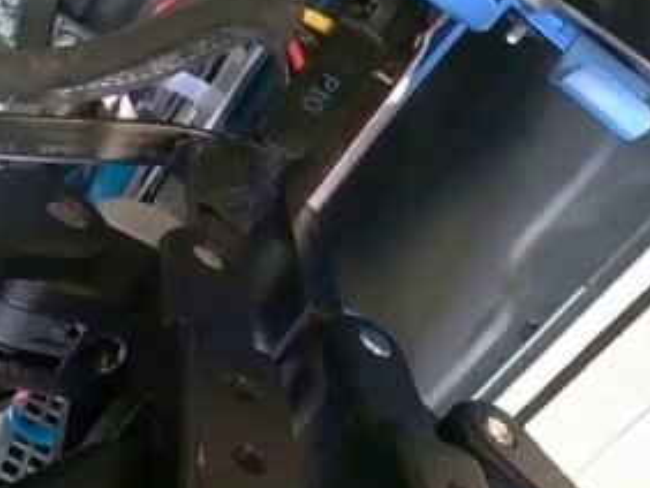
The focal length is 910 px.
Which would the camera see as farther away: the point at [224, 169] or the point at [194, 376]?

The point at [224, 169]

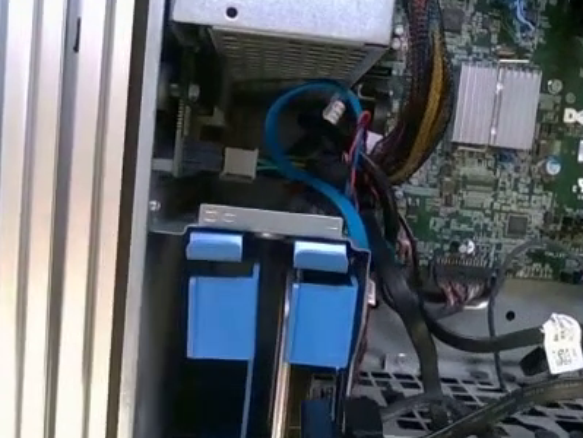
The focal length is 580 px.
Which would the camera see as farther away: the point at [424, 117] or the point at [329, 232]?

The point at [424, 117]

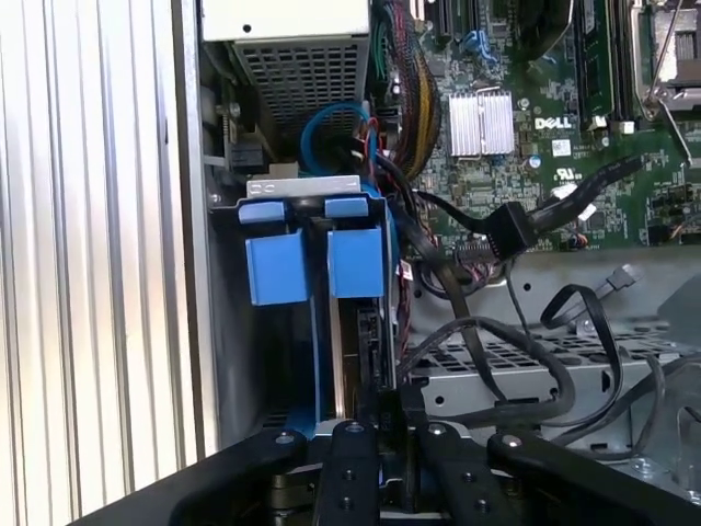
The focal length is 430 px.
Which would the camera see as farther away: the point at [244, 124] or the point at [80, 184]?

The point at [80, 184]

